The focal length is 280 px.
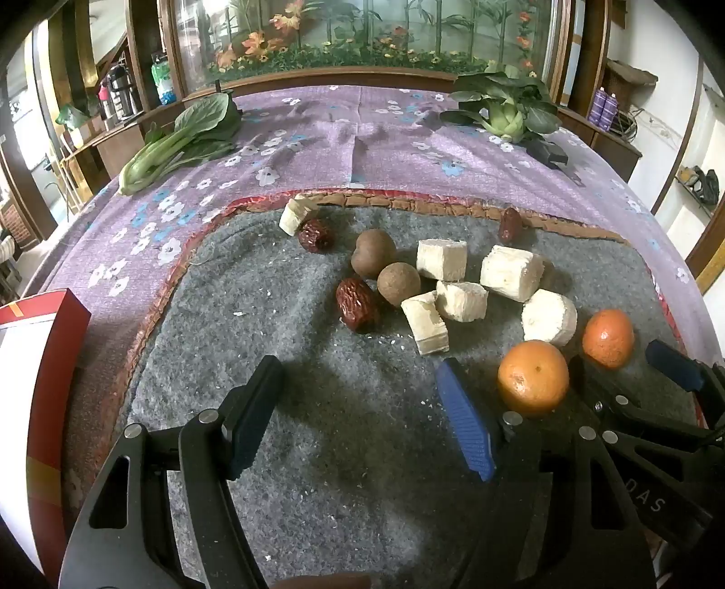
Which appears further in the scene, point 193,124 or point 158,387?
point 193,124

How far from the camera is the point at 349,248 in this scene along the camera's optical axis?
15.9 centimetres

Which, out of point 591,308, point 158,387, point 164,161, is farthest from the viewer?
point 164,161

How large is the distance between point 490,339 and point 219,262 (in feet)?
0.531

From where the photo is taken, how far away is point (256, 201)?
7.69 inches

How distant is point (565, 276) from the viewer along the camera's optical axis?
0.512 feet

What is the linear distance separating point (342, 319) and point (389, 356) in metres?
0.029

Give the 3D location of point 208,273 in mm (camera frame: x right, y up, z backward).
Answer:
(-92, 14, -153)

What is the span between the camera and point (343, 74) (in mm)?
899

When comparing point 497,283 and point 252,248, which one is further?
point 252,248

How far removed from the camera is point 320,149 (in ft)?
0.885

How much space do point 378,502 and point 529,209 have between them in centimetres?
23.5

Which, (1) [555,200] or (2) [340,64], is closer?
(1) [555,200]

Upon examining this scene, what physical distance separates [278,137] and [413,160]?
0.177m

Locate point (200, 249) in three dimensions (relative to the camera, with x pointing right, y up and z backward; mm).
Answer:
(-107, 31, -164)

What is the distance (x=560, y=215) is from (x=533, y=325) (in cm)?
14.6

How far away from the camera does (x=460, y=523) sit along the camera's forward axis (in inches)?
2.98

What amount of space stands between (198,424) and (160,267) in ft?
0.509

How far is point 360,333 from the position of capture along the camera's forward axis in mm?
129

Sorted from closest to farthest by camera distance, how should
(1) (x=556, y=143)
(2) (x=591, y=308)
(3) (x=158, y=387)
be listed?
(3) (x=158, y=387)
(2) (x=591, y=308)
(1) (x=556, y=143)

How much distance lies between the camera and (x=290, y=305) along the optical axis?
0.459 ft

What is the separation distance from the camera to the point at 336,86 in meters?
0.463

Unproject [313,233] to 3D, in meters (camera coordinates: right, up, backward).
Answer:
(-0.025, 0.035, -0.151)
